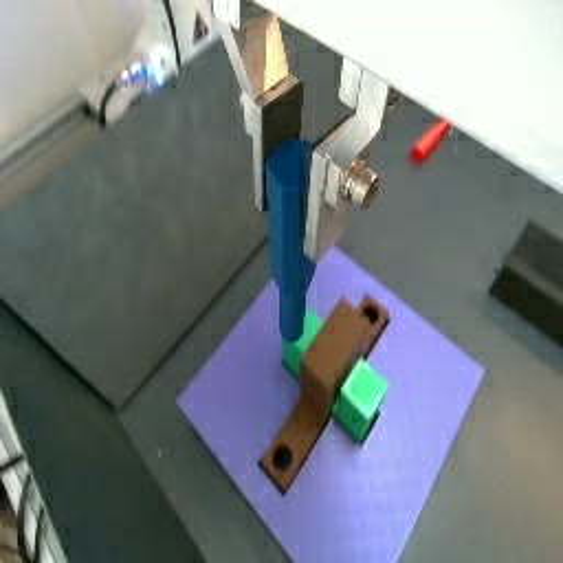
**So how far away from us is the point at x=100, y=416 in this picture? Tell me briefly.**
The camera is 38.4 cm from the point at x=100, y=416.

**Find the depth of the point at x=465, y=443. Tell me briefly.**
37.6 cm or so.

**Estimate the depth separation of the point at x=227, y=216 relative to the point at x=155, y=451. Tell me briefly.**
8.0 cm farther.

**the point at x=324, y=262 further than 20 cm from cam
Answer yes or no.**
Yes

**What is the depth value of the point at x=181, y=168? Tell me briefly.**
Maybe 44.2 cm.

